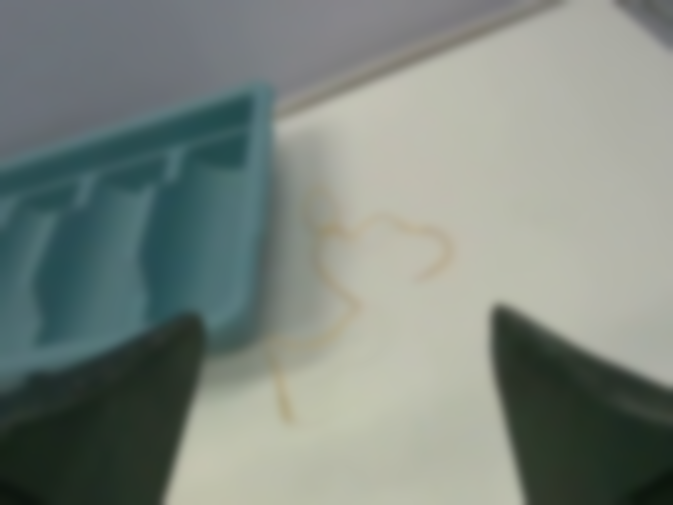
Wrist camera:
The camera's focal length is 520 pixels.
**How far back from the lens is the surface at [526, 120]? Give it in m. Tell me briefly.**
It's roughly 0.51 m from the lens.

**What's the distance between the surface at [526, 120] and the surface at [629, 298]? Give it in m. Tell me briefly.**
0.22 m or so.

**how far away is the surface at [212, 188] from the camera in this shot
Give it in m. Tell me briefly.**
Approximately 0.60 m.

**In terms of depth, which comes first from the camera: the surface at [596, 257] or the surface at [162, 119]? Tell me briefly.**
Looks like the surface at [596, 257].

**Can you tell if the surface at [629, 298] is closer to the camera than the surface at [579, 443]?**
No.

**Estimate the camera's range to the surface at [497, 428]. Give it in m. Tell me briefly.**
Estimated at 0.35 m.

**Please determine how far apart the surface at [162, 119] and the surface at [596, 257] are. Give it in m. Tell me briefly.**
I get 0.46 m.

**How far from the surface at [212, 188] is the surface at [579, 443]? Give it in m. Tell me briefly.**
Around 0.56 m, point to point.

